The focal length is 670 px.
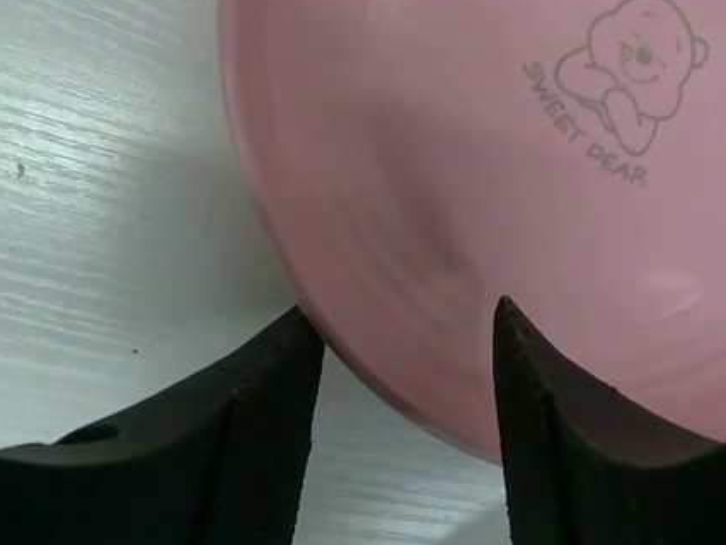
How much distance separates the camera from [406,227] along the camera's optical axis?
0.146 meters

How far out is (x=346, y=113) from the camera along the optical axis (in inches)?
5.43

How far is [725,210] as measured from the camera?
159 millimetres

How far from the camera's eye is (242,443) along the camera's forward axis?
0.094 metres

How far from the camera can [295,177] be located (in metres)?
0.140

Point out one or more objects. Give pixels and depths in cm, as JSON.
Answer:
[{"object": "pink plate", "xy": [619, 123], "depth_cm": 15.0}]

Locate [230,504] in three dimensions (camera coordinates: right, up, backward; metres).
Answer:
(-0.017, -0.030, -0.090)

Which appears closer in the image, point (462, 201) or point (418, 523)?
point (462, 201)

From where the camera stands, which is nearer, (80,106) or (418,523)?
(80,106)

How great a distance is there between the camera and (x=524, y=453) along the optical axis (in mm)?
100

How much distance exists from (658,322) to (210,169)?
0.113 meters

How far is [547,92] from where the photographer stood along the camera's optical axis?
14.5cm

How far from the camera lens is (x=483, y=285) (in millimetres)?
153

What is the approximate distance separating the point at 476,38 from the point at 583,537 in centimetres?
10.7

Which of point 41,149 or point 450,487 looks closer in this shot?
point 41,149

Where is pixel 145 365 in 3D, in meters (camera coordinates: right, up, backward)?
(-0.047, -0.020, -0.152)

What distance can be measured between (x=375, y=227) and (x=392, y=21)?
0.043 meters

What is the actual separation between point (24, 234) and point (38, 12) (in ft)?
0.143
